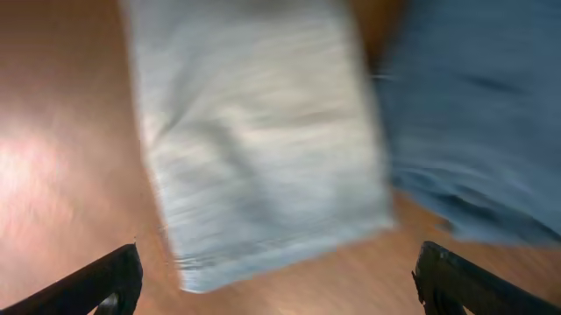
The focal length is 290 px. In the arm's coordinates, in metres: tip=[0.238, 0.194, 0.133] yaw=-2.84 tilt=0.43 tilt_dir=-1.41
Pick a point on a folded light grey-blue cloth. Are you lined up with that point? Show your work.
Folded light grey-blue cloth: at (254, 131)
Where the gripper would land: (270, 203)
Error right in the image ≈ -0.011 m
Error up in the image ≈ 0.049 m
Image right, in the arm's axes = (cos(yaw), sin(yaw)) = (cos(-2.84), sin(-2.84)) = (-0.955, -0.297)
Image up, in the arm's axes = (-sin(yaw), cos(yaw)) = (0.297, -0.955)
Move = error right × image right + error up × image up = -0.011 × (-0.955, -0.297) + 0.049 × (0.297, -0.955) = (0.025, -0.044) m
Goal = tip + move = (0.238, 0.194) + (0.025, -0.044) = (0.263, 0.150) m
Distance to move = √(0.025² + (-0.044)²) = 0.051 m
Lined up (within 0.02 m)? 0.051 ≥ 0.02, so no
